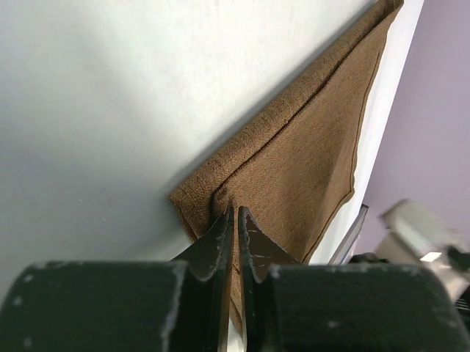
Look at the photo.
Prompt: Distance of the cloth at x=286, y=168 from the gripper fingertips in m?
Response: 0.056 m

